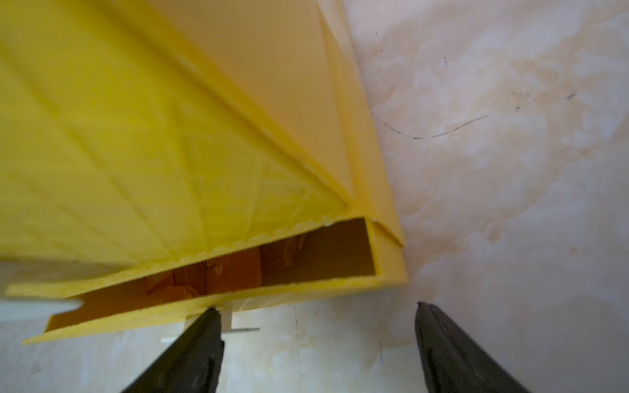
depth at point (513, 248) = 10.6 centimetres
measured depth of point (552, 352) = 9.3 centimetres
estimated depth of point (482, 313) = 10.6 centimetres
